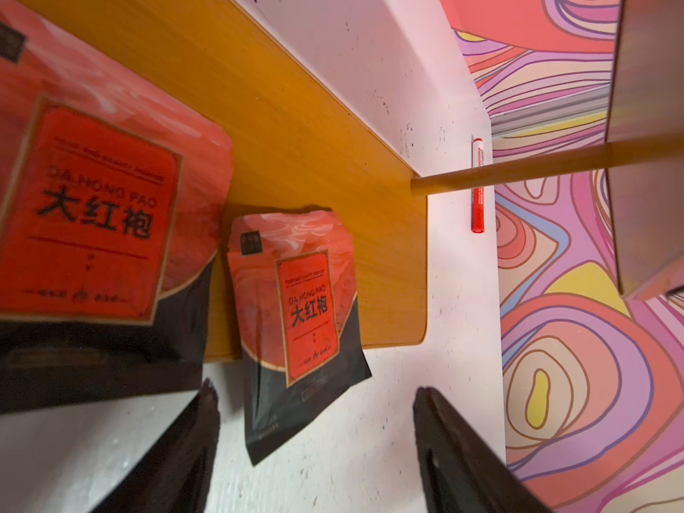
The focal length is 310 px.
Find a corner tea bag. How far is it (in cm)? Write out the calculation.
Location: (37, 186)
Endpoints: (49, 21), (49, 406)
Size in pixels = 406 − 21 = 385 px
Actual size ≈ 9.0 cm
Depth = focal length × actual size ÷ size in pixels = 310 × 9.0 ÷ 385 = 7.2 cm
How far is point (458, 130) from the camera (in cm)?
43.8
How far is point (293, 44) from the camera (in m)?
0.174
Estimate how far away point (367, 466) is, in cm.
20.0
